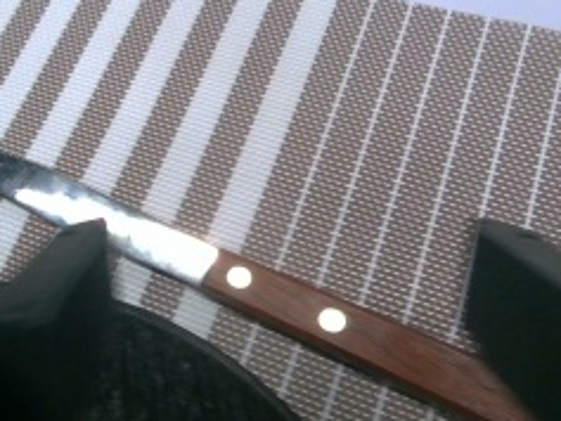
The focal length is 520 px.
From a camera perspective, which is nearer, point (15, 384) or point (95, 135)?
point (15, 384)

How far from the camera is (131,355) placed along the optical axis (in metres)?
0.121

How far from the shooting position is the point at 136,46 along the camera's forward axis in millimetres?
178

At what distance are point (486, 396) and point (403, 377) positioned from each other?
2.0 centimetres

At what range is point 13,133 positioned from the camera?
0.167m

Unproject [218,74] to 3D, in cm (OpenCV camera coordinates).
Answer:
(-2.1, -4.6, 17.4)

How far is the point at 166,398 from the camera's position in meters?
0.120

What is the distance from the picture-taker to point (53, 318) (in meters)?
0.063

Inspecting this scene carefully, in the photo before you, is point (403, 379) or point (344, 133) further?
point (344, 133)

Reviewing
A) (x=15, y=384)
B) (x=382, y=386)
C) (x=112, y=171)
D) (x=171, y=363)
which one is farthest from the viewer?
(x=112, y=171)

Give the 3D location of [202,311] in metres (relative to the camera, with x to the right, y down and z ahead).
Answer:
(-0.023, 0.029, 0.147)

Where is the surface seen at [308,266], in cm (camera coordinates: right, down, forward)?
(0.8, 1.6, 15.1)

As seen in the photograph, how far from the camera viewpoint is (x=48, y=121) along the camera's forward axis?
0.169 metres

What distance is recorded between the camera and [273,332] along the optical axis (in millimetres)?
145

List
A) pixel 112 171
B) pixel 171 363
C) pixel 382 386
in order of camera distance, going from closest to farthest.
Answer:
1. pixel 171 363
2. pixel 382 386
3. pixel 112 171

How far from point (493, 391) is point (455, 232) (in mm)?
46

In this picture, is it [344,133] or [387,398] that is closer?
[387,398]

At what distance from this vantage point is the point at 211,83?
0.172m

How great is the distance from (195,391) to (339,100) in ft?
0.332

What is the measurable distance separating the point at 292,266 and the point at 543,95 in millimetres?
97

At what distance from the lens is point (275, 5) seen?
0.183 metres

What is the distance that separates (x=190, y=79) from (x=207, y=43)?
0.049 feet

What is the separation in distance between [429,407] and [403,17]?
12.6cm
